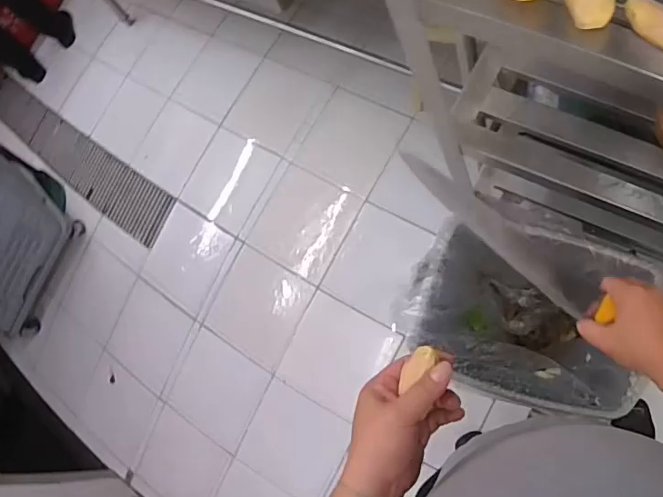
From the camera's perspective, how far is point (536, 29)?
16.04 inches

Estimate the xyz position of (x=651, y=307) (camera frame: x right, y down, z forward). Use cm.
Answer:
(30.3, 6.5, 47.5)

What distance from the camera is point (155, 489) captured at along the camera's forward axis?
153.9 centimetres

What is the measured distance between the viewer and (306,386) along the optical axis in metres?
1.455

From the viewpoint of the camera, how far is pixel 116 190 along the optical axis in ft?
5.798

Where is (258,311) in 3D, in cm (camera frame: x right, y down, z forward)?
(-21.0, 17.6, 156.2)

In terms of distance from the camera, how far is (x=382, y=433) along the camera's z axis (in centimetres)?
44.6

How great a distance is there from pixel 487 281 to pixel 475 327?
15.1 centimetres

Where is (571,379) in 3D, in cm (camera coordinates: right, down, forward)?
(38.6, 23.0, 85.7)

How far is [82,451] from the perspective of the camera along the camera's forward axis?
159.7 centimetres

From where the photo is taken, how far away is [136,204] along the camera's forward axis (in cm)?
174.0

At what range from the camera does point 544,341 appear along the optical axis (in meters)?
1.153

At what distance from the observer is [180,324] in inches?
63.18
